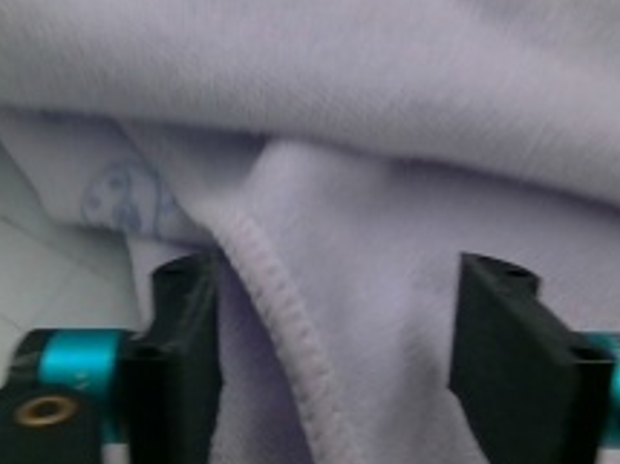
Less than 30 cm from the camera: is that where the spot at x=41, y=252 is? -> yes
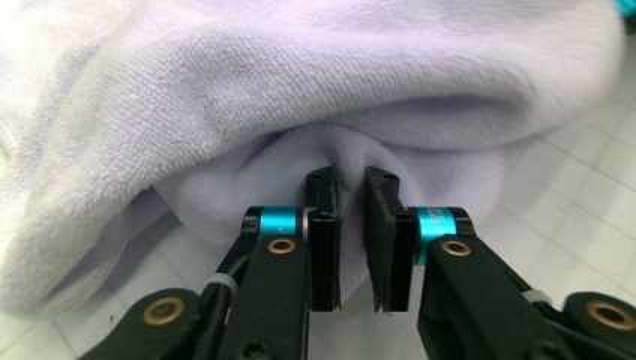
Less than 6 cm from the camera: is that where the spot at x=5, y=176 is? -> no
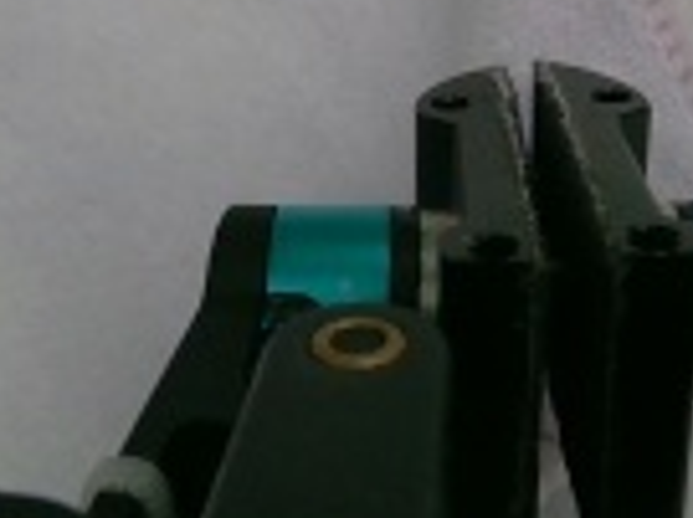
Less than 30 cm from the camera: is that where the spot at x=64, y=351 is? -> yes
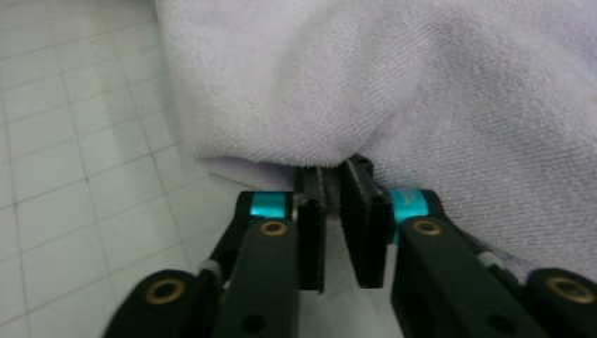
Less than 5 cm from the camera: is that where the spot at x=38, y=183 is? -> no
